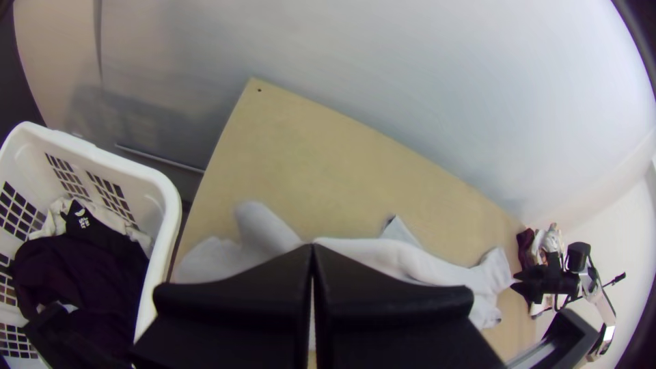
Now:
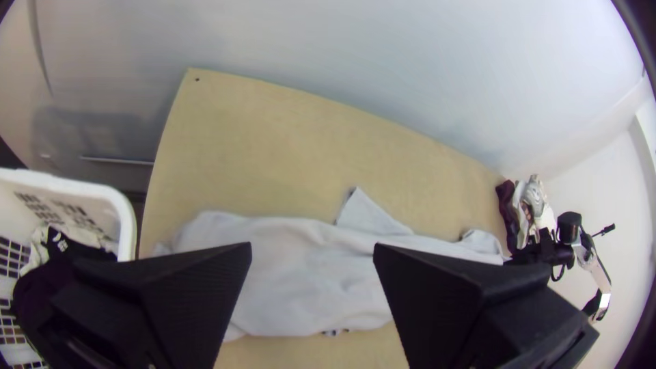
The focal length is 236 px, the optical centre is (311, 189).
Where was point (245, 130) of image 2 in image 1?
[301, 146]
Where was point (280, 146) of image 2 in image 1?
[332, 167]
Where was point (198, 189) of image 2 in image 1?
[251, 192]
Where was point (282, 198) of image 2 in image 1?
[330, 215]
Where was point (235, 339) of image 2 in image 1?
hidden
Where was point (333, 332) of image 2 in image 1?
hidden
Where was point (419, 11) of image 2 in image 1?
[466, 58]
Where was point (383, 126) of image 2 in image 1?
[421, 163]
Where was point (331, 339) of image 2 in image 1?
hidden
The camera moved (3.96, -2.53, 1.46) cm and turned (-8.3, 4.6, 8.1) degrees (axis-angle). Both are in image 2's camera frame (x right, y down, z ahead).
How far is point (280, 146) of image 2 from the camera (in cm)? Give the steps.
Match in image 1: (332, 167)
Lens distortion: small
With the camera's turn undone = (332, 167) rotated by (8.3, -4.6, -8.1) degrees = (307, 131)
Disparity in x = 307 - 280 = 27 px
Pixels from centre = 307 - 311 = -4 px
Depth = (focal length × move right - pixels from centre × move ahead) / disparity = (236 × 3.96 - (-4) × 1.46) / 27 = (934.56 - (-5.84)) / 27 = 940.4 / 27 = 34.8 cm
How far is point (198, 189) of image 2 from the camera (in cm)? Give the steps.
Match in image 1: (251, 192)
Lens distortion: too large to triangulate
Depth by eye ≈ 26.8 cm
